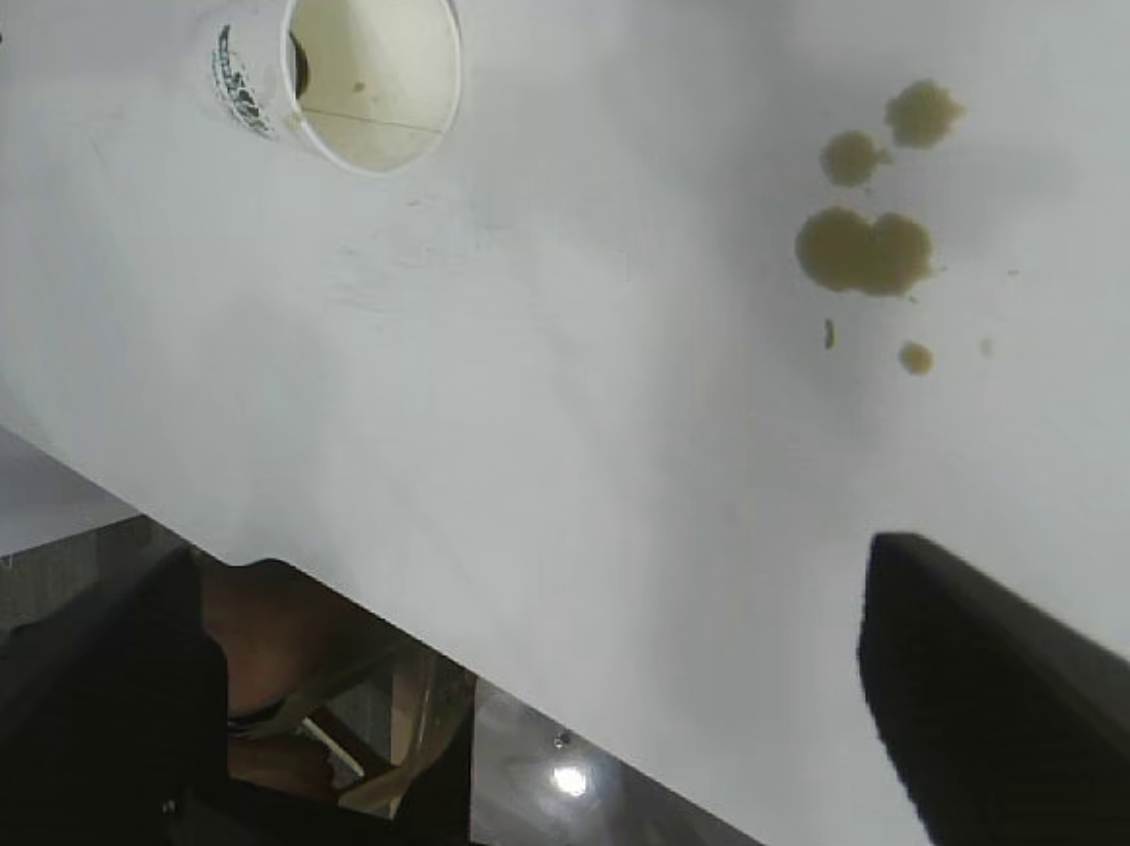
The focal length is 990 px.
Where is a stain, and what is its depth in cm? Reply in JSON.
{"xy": [847, 253], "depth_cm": 32.1}
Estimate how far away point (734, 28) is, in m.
0.332
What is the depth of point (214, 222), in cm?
51.7
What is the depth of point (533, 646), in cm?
42.0
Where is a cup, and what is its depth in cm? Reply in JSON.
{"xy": [354, 18], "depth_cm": 42.0}
